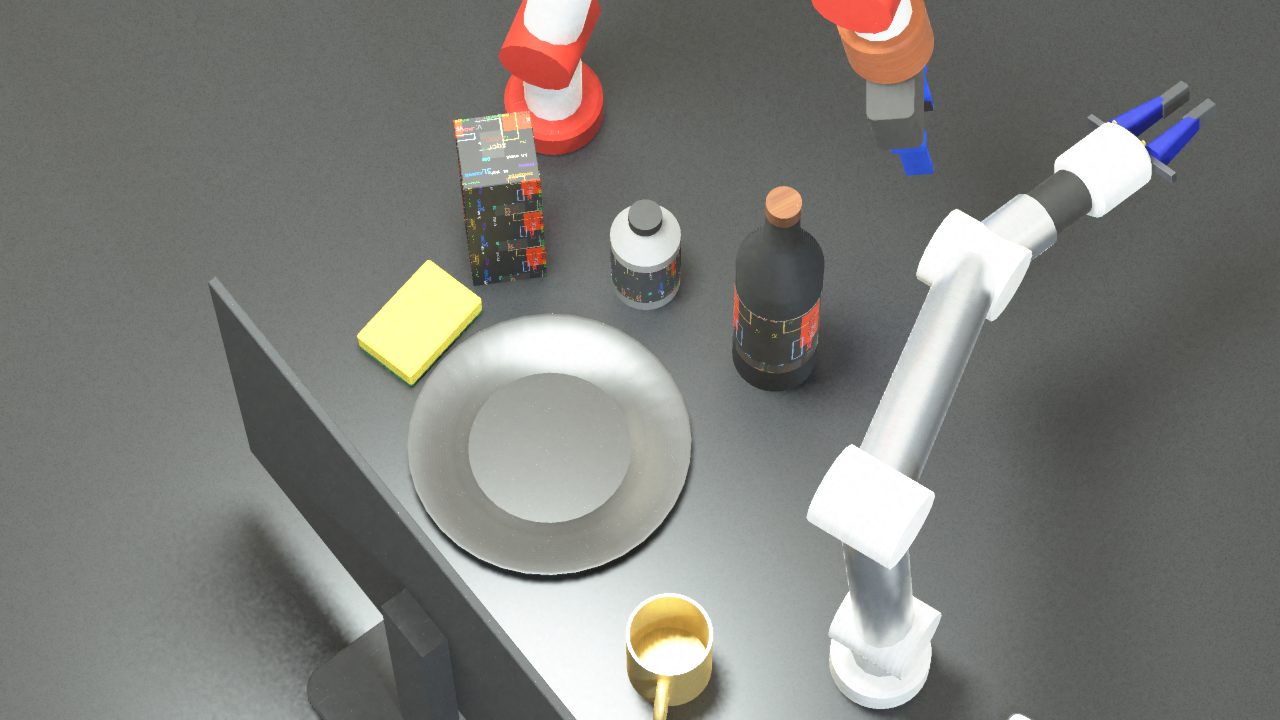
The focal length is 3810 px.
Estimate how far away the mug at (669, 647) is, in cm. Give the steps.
Actual span ≈ 9.7 cm
Opposite edges: (669, 593), (669, 705)
Span in the image = 705 − 593 = 112 px
Depth = focal length × actual span / span in the image = 3810 × 9.7 / 112 = 330.0 cm
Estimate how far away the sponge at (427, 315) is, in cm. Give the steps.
Actual span ≈ 10.3 cm
Opposite edges: (382, 364), (458, 282)
Span in the image = √((458 − 382)² + (364 − 282)²) = 112 px
Depth = focal length × actual span / span in the image = 3810 × 10.3 / 112 = 350.4 cm
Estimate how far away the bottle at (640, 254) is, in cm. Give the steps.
Actual span ≈ 6.1 cm
Opposite edges: (611, 254), (680, 254)
Span in the image = 680 − 611 = 69 px
Depth = focal length × actual span / span in the image = 3810 × 6.1 / 69 = 336.8 cm
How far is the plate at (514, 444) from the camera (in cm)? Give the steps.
Actual span ≈ 25.0 cm
Opposite edges: (407, 444), (690, 444)
Span in the image = 690 − 407 = 283 px
Depth = focal length × actual span / span in the image = 3810 × 25.0 / 283 = 336.6 cm
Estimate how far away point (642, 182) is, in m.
3.50
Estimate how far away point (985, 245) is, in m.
3.11
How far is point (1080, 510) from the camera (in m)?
3.36
